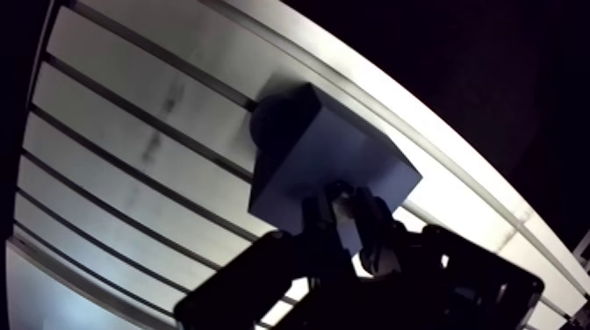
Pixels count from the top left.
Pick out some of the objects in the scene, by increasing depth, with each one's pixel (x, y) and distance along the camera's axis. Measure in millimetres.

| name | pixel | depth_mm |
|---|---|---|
| dark gray box | [307, 140] | 176 |
| black round object | [277, 122] | 230 |

